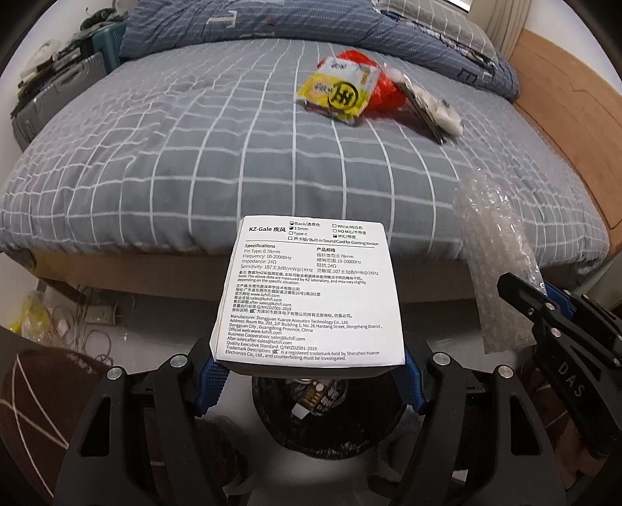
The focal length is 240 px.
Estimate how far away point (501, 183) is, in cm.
26.1
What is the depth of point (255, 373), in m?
0.083
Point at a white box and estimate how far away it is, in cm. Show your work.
Position in the image: (311, 295)
Edge pixels: (223, 289), (398, 300)
Apparent size = √((398 − 223)² + (300 − 289)²) = 175 px
Real size ≈ 6.9 cm
Depth = focal length × real size ÷ apparent size = 240 × 6.9 ÷ 175 = 9.5 cm
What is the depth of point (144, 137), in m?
0.222
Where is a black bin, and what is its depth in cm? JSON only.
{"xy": [326, 424], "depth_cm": 41.6}
